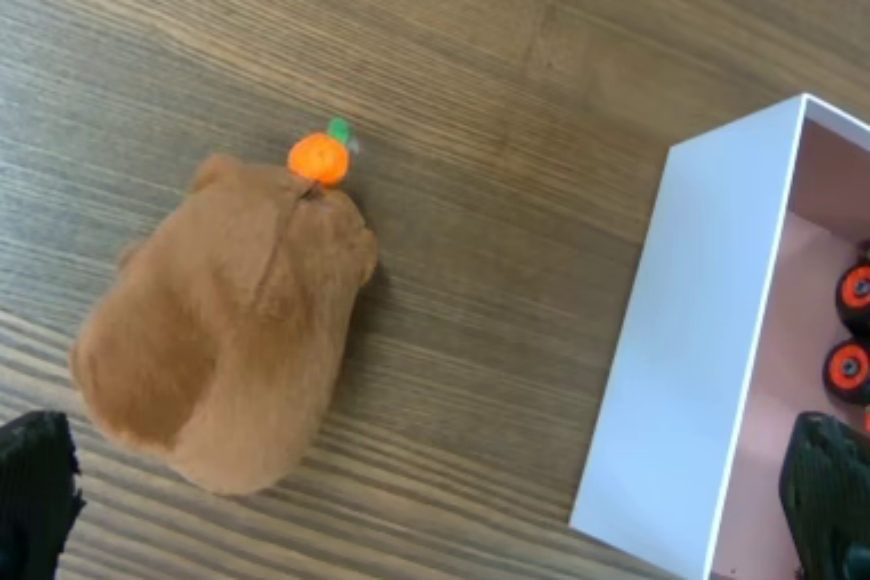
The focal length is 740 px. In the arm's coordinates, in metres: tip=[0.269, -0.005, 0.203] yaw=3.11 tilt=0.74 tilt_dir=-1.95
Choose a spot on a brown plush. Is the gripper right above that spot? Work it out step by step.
Brown plush: at (211, 343)
Where the gripper would land: (288, 396)
Gap right in the image ≈ -0.024 m
Gap up in the image ≈ 0.015 m
Image right, in the arm's axes = (cos(yaw), sin(yaw)) = (cos(3.11), sin(3.11)) = (-1.000, 0.032)
Image up, in the arm's axes = (-sin(yaw), cos(yaw)) = (-0.032, -1.000)
Move = gap right × image right + gap up × image up = -0.024 × (-1.000, 0.032) + 0.015 × (-0.032, -1.000) = (0.024, -0.016) m
Goal = tip + move = (0.269, -0.005) + (0.024, -0.016) = (0.293, -0.021) m
Distance to move = √(0.024² + (-0.016)²) = 0.029 m
Lined up (within 0.02 m)? 0.029 ≥ 0.02, so no
